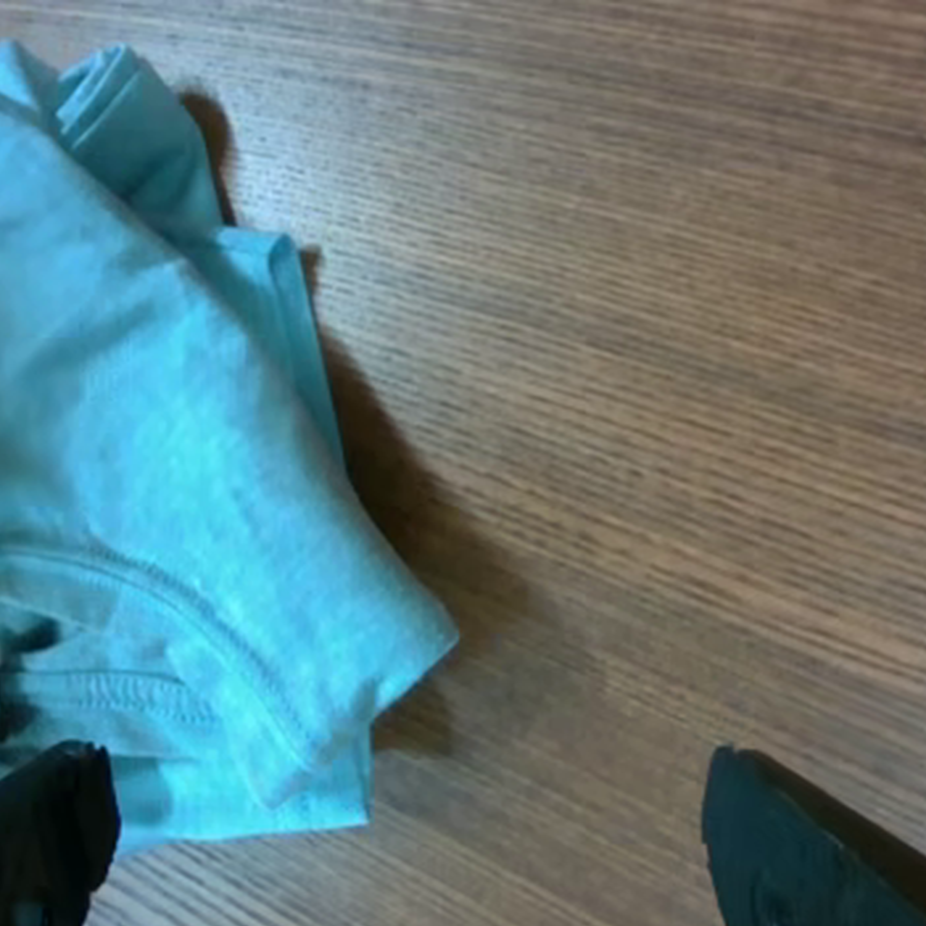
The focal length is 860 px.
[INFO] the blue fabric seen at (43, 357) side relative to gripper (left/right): Left.
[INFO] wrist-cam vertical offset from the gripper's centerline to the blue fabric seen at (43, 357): Up: 0.3 inches.
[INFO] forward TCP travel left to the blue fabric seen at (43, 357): 5.5 inches.
